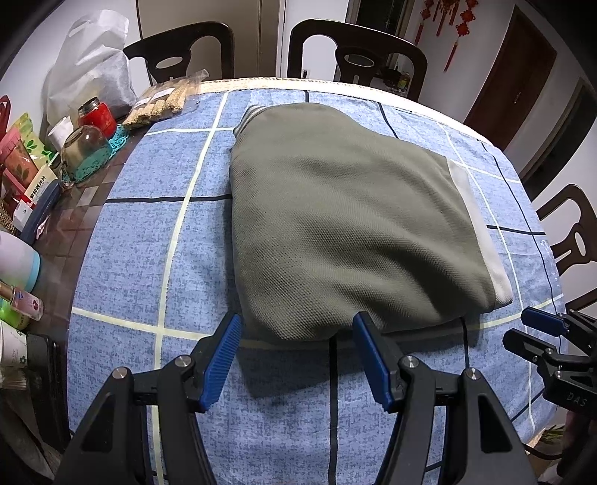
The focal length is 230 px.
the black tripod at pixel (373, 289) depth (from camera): can't see any black tripod
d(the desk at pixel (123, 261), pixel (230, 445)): 9 in
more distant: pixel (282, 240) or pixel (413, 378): pixel (282, 240)
